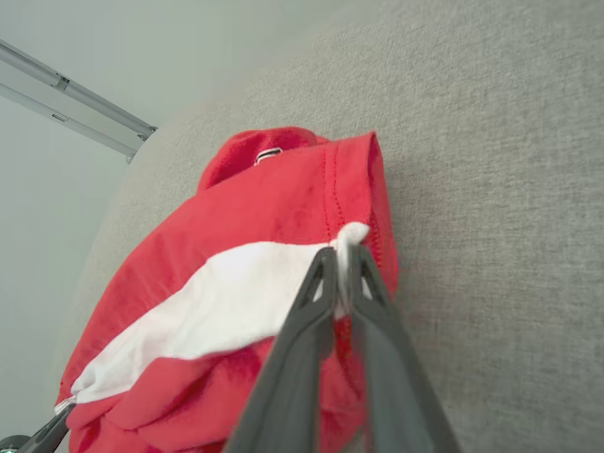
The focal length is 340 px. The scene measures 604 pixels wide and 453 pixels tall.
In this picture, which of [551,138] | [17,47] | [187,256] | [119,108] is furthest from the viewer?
[119,108]

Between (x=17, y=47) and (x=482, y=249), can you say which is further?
(x=17, y=47)

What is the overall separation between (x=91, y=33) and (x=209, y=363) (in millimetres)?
981

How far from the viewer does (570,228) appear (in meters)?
0.100

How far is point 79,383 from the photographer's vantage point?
23.5cm

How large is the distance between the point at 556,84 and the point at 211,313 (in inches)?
6.28

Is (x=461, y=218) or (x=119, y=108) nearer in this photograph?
(x=461, y=218)

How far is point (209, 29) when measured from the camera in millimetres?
730

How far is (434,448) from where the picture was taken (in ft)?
0.159

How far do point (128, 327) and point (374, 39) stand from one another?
0.229 m

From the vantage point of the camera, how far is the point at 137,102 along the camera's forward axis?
1.076 meters

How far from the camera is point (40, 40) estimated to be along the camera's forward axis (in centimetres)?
90.7

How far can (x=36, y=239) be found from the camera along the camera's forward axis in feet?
3.300

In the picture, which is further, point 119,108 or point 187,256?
point 119,108

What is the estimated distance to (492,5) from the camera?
160 millimetres

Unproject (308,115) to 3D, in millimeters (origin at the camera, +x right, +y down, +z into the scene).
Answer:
(5, -74, 232)

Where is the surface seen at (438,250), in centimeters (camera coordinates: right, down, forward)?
(5.2, 0.9, 12.8)

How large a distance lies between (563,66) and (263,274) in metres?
0.138

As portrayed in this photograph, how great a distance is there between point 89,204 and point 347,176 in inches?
46.30

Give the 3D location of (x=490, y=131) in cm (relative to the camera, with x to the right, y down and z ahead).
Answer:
(7.6, -3.8, 13.2)

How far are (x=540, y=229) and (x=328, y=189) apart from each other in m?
0.071

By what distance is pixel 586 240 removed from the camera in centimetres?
9.6

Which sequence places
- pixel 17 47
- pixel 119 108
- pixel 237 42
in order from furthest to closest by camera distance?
pixel 119 108, pixel 17 47, pixel 237 42
